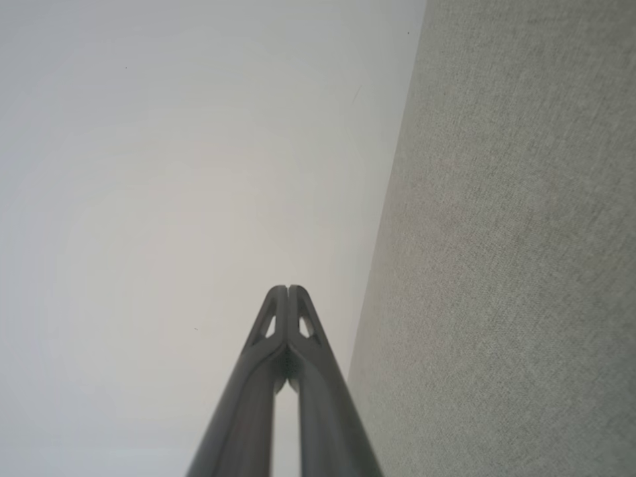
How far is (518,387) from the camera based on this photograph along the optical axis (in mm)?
177

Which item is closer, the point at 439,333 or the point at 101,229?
the point at 439,333

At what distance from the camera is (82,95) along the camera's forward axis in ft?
1.525

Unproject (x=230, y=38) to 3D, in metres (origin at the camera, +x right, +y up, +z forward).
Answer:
(-0.127, 0.292, 0.463)

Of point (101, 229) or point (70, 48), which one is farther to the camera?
point (101, 229)

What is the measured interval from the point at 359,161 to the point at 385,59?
159mm

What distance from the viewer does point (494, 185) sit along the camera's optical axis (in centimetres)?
19.6

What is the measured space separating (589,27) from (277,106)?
1.431ft

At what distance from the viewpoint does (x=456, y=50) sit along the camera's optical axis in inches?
9.44

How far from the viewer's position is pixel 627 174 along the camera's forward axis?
0.125m

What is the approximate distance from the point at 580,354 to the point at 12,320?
0.936 m

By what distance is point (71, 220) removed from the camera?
1.820ft

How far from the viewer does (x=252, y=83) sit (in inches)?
19.49

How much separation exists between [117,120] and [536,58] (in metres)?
0.544

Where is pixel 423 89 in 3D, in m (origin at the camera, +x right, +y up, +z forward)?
(0.094, 0.133, 0.300)

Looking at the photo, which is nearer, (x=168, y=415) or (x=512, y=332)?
(x=512, y=332)

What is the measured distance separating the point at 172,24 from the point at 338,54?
0.244m

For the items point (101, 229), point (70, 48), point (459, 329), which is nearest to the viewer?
point (459, 329)

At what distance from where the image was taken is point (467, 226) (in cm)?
22.0

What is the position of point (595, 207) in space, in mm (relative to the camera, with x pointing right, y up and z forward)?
(110, 12, 137)

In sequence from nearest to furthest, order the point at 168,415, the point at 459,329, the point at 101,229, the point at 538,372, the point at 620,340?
the point at 620,340, the point at 538,372, the point at 459,329, the point at 101,229, the point at 168,415

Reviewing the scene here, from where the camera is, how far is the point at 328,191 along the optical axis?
0.600 m

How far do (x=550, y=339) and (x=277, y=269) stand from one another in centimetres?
54.5
